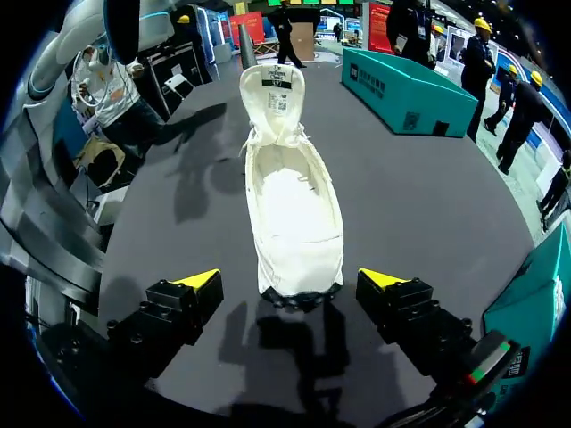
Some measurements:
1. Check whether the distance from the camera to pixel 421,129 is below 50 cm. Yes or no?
Yes
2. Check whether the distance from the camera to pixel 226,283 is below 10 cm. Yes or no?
No
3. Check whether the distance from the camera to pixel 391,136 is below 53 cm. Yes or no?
Yes
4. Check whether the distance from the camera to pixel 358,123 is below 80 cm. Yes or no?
Yes
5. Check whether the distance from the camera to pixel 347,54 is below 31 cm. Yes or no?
No
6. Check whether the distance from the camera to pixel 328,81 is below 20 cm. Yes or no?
No
